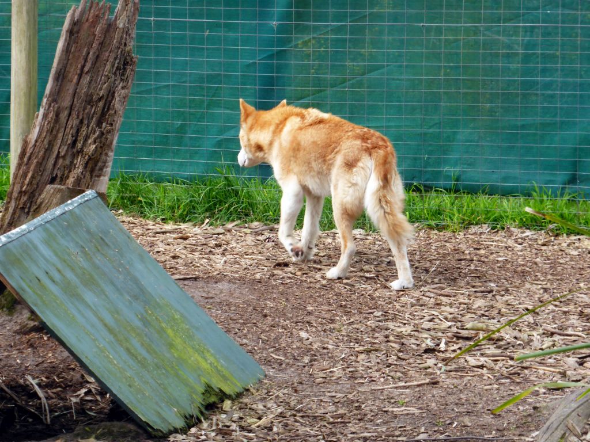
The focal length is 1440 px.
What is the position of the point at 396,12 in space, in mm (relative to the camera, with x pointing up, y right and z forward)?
(2203, 1073, 15234)

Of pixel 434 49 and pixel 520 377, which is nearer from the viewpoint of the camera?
pixel 520 377

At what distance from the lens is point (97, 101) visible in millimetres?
7898

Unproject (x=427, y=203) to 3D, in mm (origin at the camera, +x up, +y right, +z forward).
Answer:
(185, 1394, 15164)

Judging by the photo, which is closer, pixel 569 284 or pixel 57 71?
pixel 57 71

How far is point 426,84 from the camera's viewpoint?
50.5 feet

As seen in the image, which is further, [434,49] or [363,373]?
[434,49]

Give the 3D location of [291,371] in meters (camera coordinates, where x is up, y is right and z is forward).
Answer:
(-0.81, -0.02, 7.76)

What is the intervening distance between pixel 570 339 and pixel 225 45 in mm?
7510

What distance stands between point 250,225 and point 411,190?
76.4 inches

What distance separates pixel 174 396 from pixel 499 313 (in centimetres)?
443

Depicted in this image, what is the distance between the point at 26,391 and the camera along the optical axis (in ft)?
22.6

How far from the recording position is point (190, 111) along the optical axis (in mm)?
15883

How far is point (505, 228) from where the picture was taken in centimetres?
1476

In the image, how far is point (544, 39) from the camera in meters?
15.0

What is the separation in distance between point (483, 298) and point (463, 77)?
4986 mm

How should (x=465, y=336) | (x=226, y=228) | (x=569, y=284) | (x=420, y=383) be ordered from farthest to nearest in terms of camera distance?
(x=226, y=228), (x=569, y=284), (x=465, y=336), (x=420, y=383)

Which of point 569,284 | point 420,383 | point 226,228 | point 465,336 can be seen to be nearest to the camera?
point 420,383

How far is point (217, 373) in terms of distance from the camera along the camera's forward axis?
6.73 m

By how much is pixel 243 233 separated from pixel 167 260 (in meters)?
2.32

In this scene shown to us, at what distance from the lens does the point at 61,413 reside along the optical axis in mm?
6617

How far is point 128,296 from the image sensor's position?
6.48 metres

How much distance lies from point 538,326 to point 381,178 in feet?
6.69
